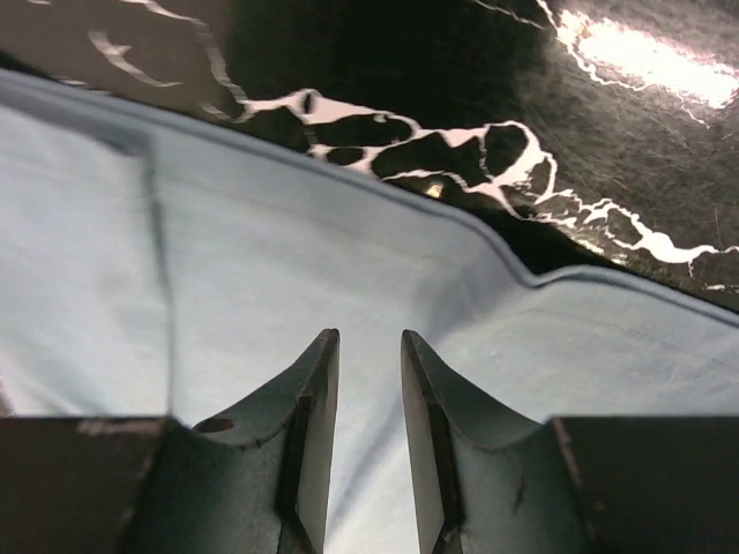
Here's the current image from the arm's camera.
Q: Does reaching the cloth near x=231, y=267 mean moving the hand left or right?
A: Left.
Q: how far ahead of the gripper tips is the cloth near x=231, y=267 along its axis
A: 5 cm.
